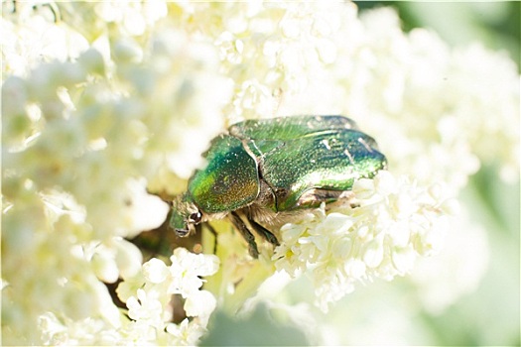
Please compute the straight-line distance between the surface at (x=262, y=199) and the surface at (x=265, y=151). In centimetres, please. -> 0.4
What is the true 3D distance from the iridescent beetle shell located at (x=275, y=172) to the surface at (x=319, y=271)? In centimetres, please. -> 1.0
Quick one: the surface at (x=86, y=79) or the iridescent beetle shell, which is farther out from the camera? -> iridescent beetle shell
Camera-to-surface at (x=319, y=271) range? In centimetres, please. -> 8.4
